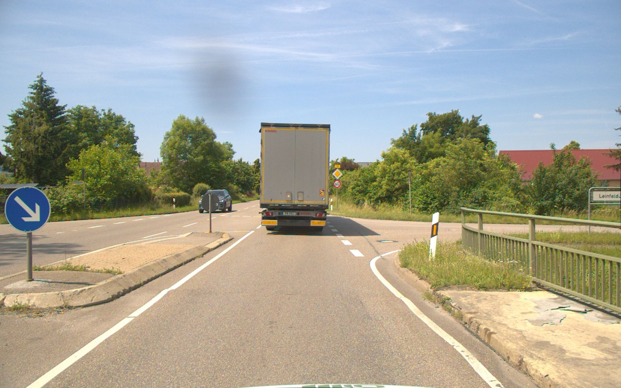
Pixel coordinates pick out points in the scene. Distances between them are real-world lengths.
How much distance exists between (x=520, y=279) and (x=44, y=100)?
223 ft

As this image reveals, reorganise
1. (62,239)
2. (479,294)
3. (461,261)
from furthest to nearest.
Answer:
1. (62,239)
2. (461,261)
3. (479,294)

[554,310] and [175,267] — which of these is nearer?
[554,310]

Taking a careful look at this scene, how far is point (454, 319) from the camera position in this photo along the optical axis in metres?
6.35

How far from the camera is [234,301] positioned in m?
7.28

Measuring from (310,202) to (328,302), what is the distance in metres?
11.5

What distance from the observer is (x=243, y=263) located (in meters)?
11.3

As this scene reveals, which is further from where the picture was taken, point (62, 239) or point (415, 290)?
point (62, 239)

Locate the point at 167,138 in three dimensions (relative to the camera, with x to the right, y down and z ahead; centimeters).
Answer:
(-2001, -676, 7055)

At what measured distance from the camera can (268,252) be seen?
13.7 metres

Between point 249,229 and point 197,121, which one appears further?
point 197,121

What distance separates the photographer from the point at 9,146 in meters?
61.0

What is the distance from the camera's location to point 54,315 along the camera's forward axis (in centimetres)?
627

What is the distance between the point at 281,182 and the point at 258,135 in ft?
5.92

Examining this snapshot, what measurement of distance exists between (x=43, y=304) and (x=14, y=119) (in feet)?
213

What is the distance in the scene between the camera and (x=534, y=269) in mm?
7636

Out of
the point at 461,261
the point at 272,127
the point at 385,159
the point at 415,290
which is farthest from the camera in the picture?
the point at 385,159

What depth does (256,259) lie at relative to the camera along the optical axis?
12.1 meters

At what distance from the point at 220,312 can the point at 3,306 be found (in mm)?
2649

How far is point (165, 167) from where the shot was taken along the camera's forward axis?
70.0 metres

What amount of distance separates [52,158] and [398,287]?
65.0 meters

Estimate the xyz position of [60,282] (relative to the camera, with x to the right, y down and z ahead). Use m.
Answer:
(-3.51, 1.20, 7.20)

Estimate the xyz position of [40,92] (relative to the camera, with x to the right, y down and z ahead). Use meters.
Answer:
(-33.50, -11.42, 63.62)
